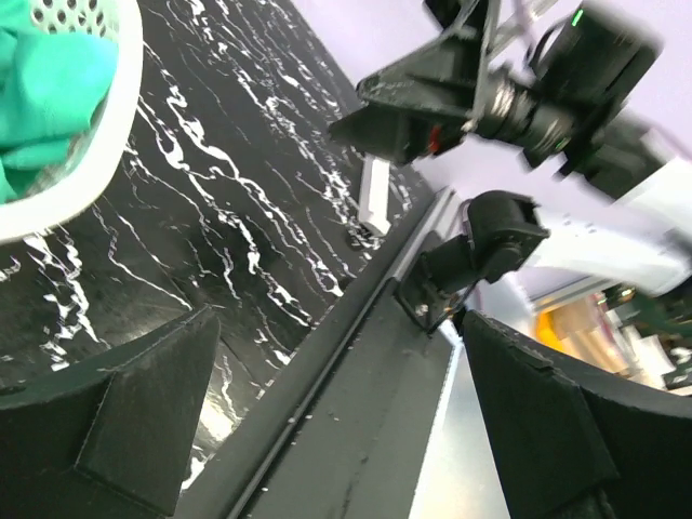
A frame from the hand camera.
From the camera's point of view, which is nearer: the spot at (290, 243) or the spot at (75, 308)? spot at (75, 308)
Please estimate how far the spot at (72, 462) lies from the spot at (42, 234). [cm] No need to be exact. 21
Okay, the spot at (112, 31) versus the spot at (29, 407): which one's closer to the camera? spot at (29, 407)
Which one is more distant from the lens: the spot at (29, 306) or the spot at (72, 462)? spot at (29, 306)
